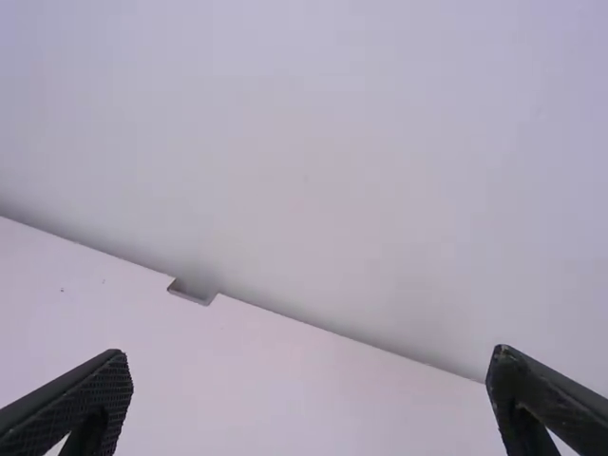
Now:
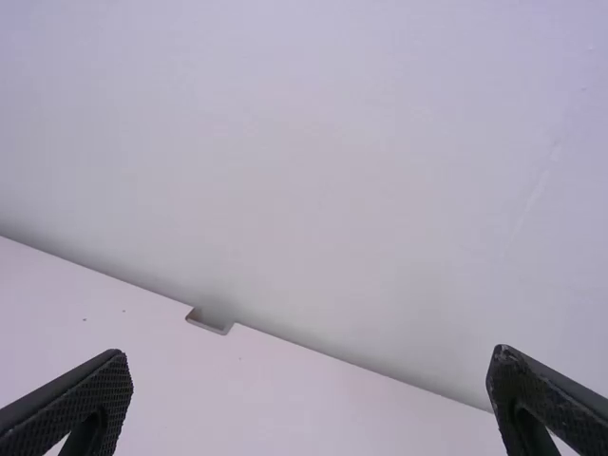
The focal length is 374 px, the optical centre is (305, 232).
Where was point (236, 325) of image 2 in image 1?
[219, 295]
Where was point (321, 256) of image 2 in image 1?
[306, 224]
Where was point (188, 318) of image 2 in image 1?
[170, 289]
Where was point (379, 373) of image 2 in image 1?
[365, 342]
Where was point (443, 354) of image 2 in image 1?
[429, 323]
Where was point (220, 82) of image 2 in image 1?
[197, 36]
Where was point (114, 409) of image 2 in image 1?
on the gripper
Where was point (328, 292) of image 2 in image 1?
[313, 261]
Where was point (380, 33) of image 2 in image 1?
out of view
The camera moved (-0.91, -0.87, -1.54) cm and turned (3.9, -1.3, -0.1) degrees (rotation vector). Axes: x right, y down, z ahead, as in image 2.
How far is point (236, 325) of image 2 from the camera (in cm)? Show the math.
Match in image 1: (219, 295)
Lens distortion: small
Without the rotation = (219, 295) rotated by (-3.9, 1.3, 0.1) degrees = (227, 321)
Disparity in x = 227 - 236 = -9 px, too small to triangulate
Depth ~ 53.7 cm
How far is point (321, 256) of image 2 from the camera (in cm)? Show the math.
Match in image 1: (306, 224)
Lens distortion: small
Without the rotation = (306, 224) rotated by (-3.9, 1.3, 0.1) degrees = (314, 249)
Disparity in x = 314 - 321 = -7 px, too small to triangulate
Depth ~ 47.9 cm
